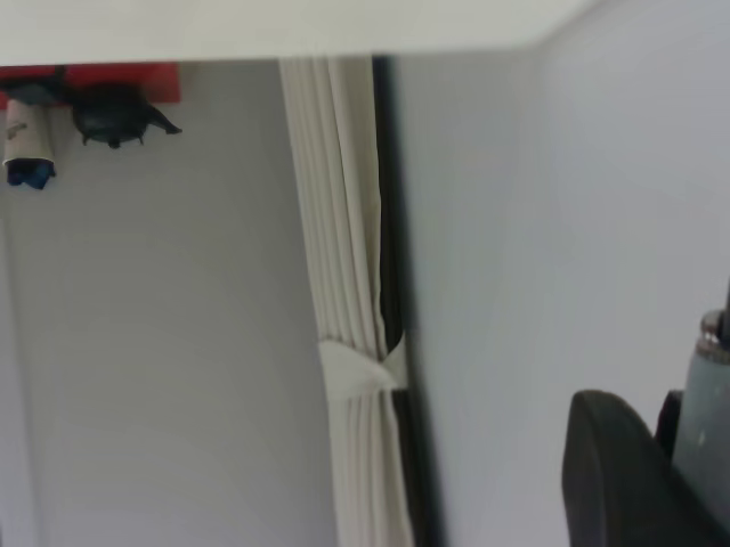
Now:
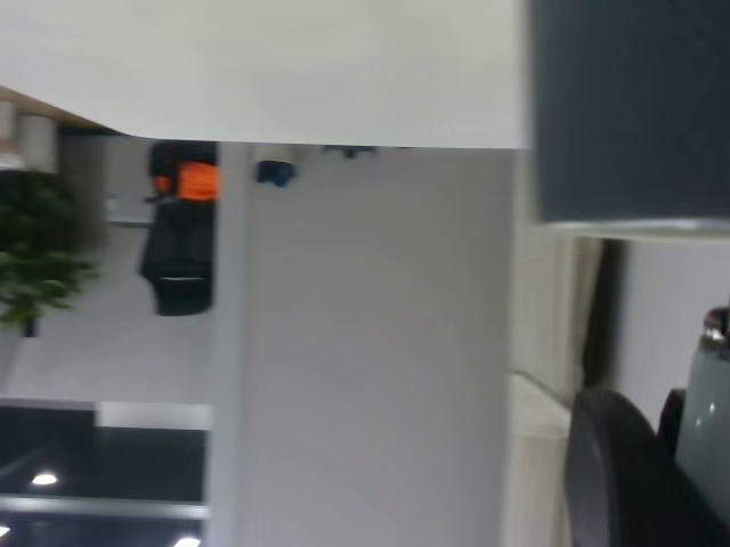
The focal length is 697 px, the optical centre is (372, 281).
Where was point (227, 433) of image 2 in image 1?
[14, 474]
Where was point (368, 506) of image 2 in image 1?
[191, 518]
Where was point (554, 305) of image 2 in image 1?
[349, 265]
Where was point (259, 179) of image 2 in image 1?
[12, 182]
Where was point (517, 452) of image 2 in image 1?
[335, 418]
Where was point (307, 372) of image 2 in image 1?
[100, 388]
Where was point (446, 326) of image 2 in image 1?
[247, 314]
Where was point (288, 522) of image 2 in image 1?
out of view
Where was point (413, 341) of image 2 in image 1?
[215, 335]
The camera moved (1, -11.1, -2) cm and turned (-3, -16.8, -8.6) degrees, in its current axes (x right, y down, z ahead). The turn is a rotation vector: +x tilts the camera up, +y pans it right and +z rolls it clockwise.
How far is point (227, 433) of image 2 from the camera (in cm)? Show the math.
Match in image 1: (14, 474)
Lens distortion: small
With the camera's turn undone = (14, 474) rotated by (3, 16.8, 8.6) degrees = (227, 383)
Disparity in y = 383 - 433 = -50 px
Pixels from centre = 383 - 281 = 102 px
Depth = (focal length * move down - pixels from centre * move ahead) / disparity = (697 * (-11.1) - 102 * (-2)) / (-50) = (-7736.7 - (-204)) / (-50) = -7532.7 / (-50) = 150.7 cm
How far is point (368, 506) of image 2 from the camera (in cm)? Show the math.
Match in image 1: (191, 518)
Lens distortion: small
With the camera's turn undone = (191, 518) rotated by (3, 16.8, 8.6) degrees = (371, 457)
Disparity in y = 457 - 506 = -49 px
Pixels from centre = 457 - 281 = 176 px
Depth = (focal length * move down - pixels from centre * move ahead) / disparity = (697 * (-11.1) - 176 * (-2)) / (-49) = (-7736.7 - (-352)) / (-49) = -7384.7 / (-49) = 150.7 cm
